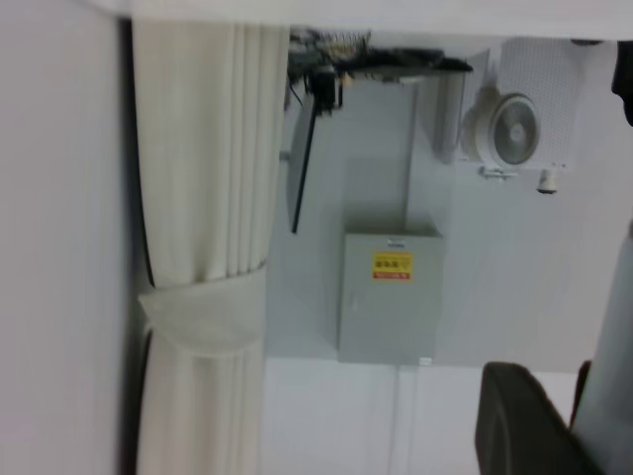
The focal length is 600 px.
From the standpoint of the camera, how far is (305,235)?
3314 mm

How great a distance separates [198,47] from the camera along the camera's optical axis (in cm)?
65.6

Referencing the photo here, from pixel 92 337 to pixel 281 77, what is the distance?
0.383 m

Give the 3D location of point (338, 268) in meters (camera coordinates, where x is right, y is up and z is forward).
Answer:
(0.154, -0.145, 3.335)

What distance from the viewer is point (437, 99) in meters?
3.163

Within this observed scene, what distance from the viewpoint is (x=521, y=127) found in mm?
2721

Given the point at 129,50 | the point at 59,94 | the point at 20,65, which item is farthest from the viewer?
the point at 129,50

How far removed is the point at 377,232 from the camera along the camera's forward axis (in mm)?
3290

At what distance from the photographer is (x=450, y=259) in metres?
3.289

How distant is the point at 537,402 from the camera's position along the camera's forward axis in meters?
0.106

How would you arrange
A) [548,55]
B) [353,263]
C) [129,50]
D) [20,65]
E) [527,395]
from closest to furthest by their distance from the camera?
[527,395] → [20,65] → [129,50] → [548,55] → [353,263]

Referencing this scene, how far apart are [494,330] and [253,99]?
2.919m

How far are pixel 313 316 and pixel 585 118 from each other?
1.770 meters

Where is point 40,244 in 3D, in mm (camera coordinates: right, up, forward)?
(-222, -2, 497)

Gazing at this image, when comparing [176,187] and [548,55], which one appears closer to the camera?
[176,187]

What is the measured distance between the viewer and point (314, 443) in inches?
137.60

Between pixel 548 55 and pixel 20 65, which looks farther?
pixel 548 55

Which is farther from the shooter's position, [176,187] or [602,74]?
[602,74]

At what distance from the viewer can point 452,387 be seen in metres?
3.415

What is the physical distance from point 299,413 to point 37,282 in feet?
10.245

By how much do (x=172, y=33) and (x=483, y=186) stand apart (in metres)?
2.787

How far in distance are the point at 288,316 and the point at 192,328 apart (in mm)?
2667

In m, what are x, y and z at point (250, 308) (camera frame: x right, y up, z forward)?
(-0.080, -0.087, 0.793)
